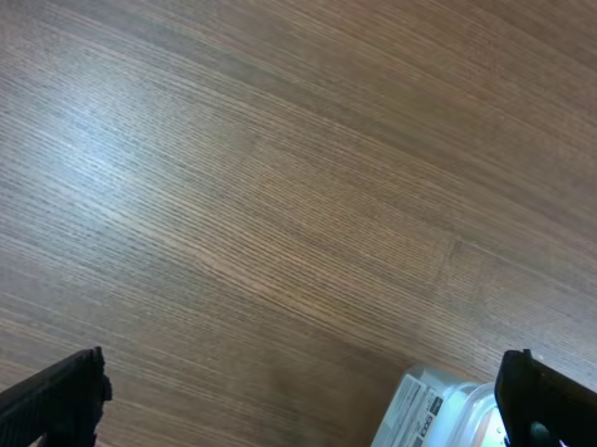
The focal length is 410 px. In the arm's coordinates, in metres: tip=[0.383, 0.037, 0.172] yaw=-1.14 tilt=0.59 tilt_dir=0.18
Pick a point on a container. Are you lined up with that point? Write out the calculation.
Container: at (441, 418)
Spot straight below the gripper: (257, 307)
Error right in the picture ≈ 0.093 m
Error up in the picture ≈ -0.053 m
Picture right, in the arm's axes = (cos(yaw), sin(yaw)) = (cos(-1.14), sin(-1.14)) = (0.418, -0.909)
Picture up, in the arm's axes = (-sin(yaw), cos(yaw)) = (0.909, 0.418)
Move = error right · picture right + error up · picture up = 0.093 · (0.418, -0.909) + (-0.053) · (0.909, 0.418) = (-0.009, -0.107) m
Target = tip + move = (0.383, 0.037) + (-0.009, -0.107) = (0.374, -0.070) m
Length of the move = √((-0.009)² + (-0.107)²) = 0.107 m
Lined up (within 0.02 m)? 0.107 ≥ 0.02, so no
